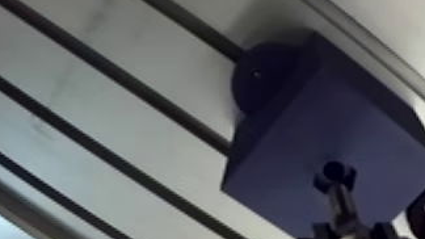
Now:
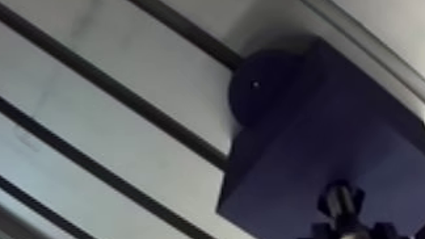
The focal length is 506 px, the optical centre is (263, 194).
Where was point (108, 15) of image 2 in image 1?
[120, 11]
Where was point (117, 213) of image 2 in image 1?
[127, 197]
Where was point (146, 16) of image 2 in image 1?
[155, 12]
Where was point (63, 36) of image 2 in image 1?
[78, 30]
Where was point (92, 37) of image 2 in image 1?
[105, 32]
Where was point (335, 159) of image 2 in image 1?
[328, 139]
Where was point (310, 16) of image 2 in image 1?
[306, 11]
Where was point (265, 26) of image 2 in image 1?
[265, 21]
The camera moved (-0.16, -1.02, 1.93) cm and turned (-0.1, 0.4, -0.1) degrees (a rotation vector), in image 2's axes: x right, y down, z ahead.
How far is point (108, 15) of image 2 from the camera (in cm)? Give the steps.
Match in image 1: (120, 11)
Lens distortion: too large to triangulate
Depth by eye ≈ 23.7 cm
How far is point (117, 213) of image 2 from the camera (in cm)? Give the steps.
Match in image 1: (127, 197)
Lens distortion: too large to triangulate
Depth by eye ≈ 29.9 cm
